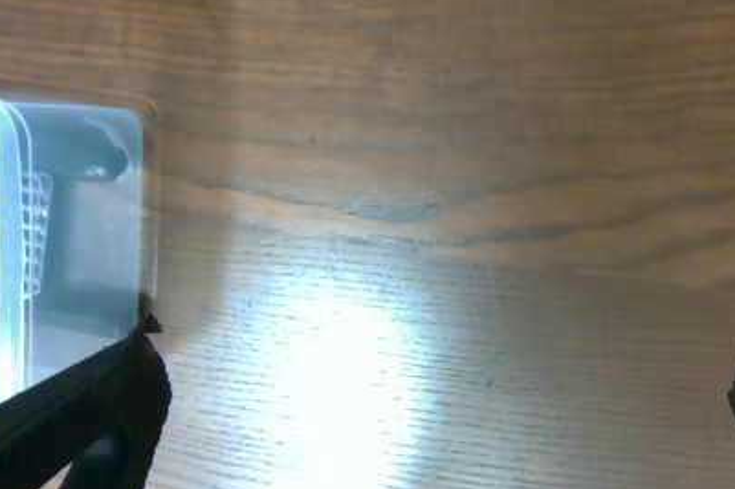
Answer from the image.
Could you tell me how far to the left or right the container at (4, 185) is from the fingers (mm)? 167 millimeters left
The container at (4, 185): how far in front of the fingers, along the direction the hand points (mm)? 126 millimeters
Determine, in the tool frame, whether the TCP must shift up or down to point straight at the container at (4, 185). down
